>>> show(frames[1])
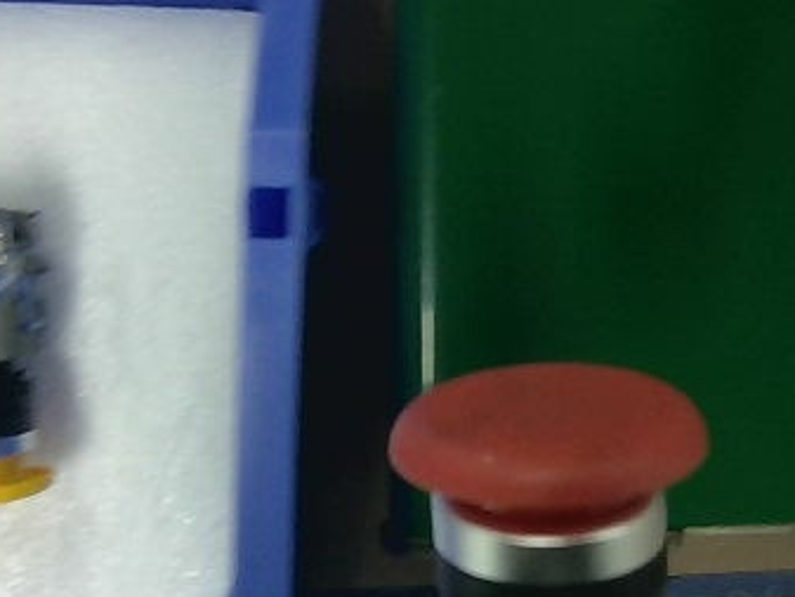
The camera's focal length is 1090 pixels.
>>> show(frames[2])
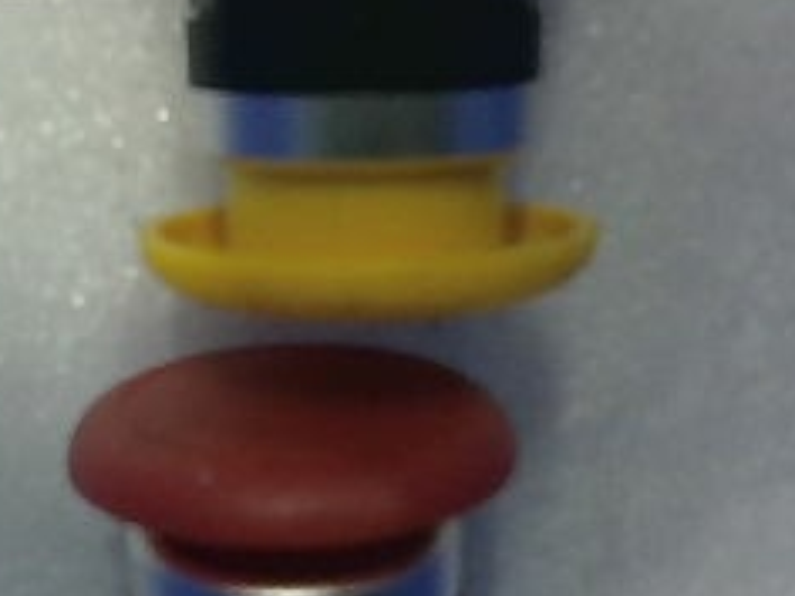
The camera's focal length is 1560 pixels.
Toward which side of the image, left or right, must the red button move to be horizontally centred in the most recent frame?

right

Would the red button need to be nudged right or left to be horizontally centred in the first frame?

left

